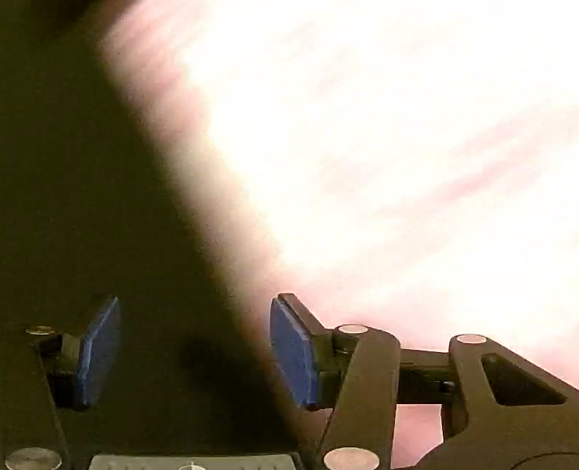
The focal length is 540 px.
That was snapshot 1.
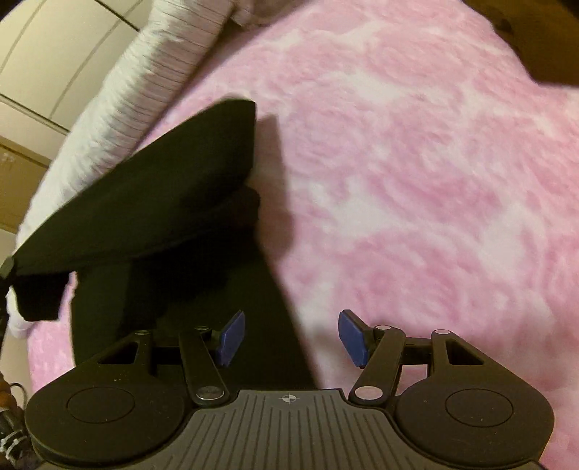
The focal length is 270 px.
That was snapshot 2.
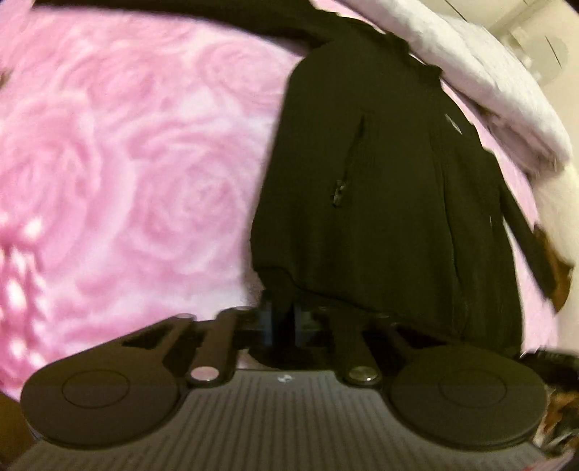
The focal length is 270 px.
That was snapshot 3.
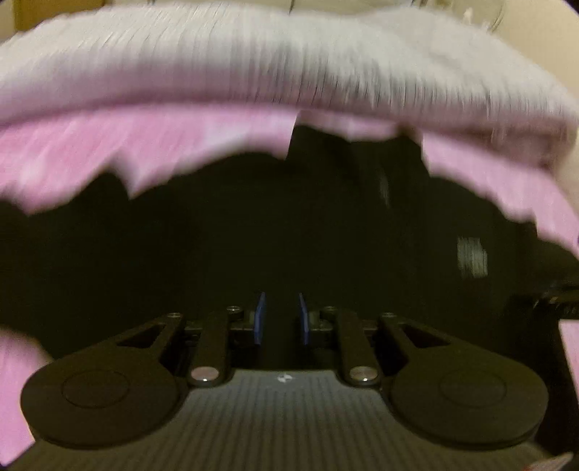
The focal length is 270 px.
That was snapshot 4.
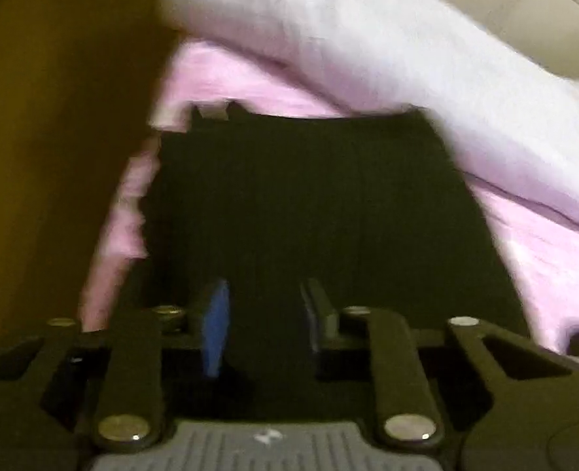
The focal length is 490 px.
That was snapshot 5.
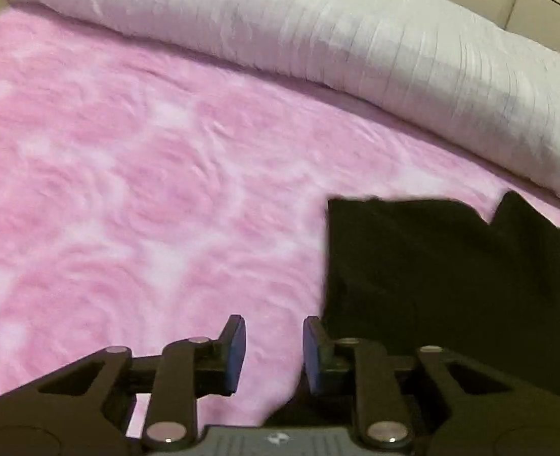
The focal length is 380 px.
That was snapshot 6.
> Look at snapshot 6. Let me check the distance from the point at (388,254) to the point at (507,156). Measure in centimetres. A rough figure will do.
About 26 cm apart.
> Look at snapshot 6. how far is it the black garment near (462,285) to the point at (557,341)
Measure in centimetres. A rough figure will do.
My estimate is 11 cm.
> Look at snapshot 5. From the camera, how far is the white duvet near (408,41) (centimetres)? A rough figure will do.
The white duvet near (408,41) sits about 84 cm away.
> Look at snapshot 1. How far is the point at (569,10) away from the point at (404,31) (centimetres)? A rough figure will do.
Straight line: 8 cm.
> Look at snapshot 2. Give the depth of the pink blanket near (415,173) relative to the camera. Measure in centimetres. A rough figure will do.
20 cm, roughly.
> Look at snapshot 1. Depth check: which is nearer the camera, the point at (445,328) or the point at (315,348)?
The point at (315,348) is nearer the lens.
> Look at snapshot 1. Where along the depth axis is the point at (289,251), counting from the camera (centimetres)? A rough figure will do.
Estimated at 21 cm.
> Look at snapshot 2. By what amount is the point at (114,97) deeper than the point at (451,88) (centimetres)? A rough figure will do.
Around 19 cm, I think.
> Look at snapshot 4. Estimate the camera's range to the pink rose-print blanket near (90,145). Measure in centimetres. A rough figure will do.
Around 25 cm.
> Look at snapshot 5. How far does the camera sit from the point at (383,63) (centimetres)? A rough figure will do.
Estimated at 75 cm.
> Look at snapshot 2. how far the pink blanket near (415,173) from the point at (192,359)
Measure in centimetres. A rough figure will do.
My estimate is 21 cm.
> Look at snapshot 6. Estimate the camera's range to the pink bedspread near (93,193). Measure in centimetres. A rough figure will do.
Roughly 28 cm from the viewpoint.
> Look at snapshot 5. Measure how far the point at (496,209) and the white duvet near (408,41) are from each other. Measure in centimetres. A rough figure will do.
36 cm or so.
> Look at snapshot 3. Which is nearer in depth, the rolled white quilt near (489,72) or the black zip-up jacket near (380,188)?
That would be the black zip-up jacket.
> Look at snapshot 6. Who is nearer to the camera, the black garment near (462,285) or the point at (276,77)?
That's the black garment near (462,285).
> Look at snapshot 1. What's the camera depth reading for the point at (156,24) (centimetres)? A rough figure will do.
Roughly 26 cm from the viewpoint.
